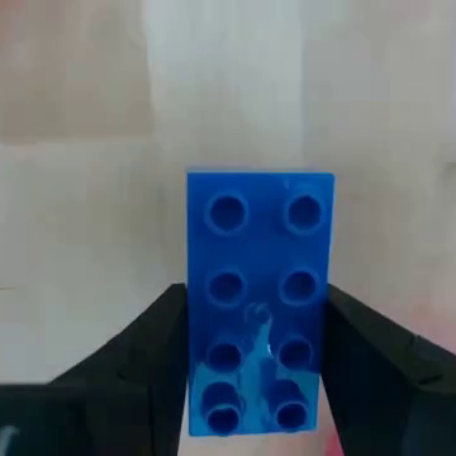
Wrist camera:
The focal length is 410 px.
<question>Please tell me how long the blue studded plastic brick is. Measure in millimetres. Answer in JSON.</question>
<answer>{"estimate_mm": 61}</answer>
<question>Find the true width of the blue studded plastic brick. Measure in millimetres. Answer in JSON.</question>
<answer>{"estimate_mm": 30}</answer>
